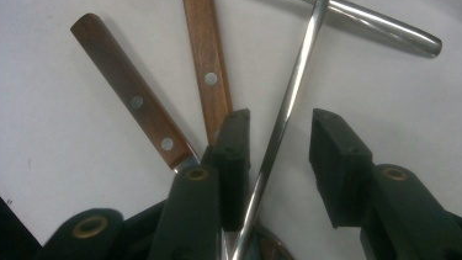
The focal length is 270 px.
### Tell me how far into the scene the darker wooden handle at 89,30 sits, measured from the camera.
Estimated at 14 cm.

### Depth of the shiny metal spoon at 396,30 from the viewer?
I'd estimate 13 cm.

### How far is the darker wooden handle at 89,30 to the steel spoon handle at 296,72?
Around 11 cm, point to point.

